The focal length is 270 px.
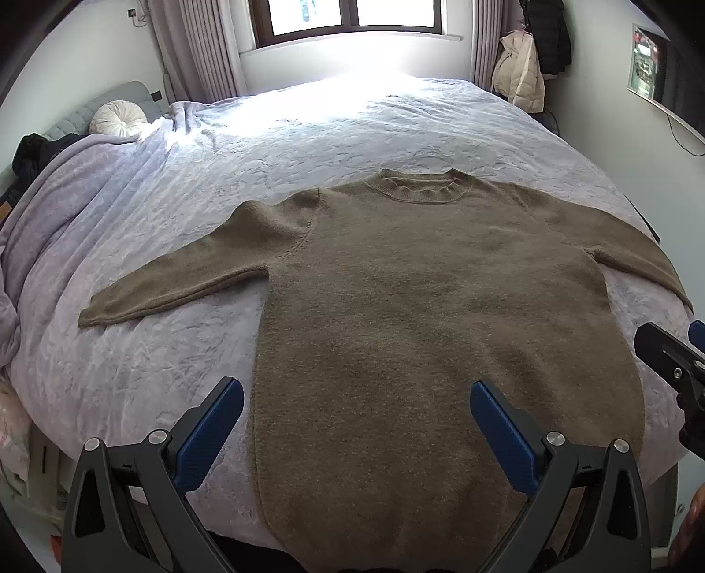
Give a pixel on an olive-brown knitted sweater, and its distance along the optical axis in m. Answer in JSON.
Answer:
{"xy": [423, 309], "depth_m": 0.255}

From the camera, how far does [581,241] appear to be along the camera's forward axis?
28.4cm

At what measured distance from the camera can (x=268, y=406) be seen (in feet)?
0.699

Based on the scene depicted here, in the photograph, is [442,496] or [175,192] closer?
[442,496]

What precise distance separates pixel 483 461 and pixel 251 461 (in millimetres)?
186

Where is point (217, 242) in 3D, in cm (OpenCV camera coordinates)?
(-20.9, -8.9, 36.8)

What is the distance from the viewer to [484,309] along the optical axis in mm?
244

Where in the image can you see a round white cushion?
(118, 117)

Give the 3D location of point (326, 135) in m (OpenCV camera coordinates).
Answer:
(-0.071, -0.408, 0.580)

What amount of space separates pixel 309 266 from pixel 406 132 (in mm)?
444

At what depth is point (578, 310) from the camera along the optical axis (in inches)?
8.91

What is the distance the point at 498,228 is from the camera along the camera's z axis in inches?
12.64

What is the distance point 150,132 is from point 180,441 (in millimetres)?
1443

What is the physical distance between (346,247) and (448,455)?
24.7 cm

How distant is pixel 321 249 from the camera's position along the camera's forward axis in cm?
32.5

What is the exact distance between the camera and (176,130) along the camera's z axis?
868mm

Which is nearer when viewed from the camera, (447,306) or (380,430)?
(380,430)

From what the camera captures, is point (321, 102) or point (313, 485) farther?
point (321, 102)

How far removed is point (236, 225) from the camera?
1.189ft

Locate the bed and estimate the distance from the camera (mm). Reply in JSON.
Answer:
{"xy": [353, 132], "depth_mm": 564}
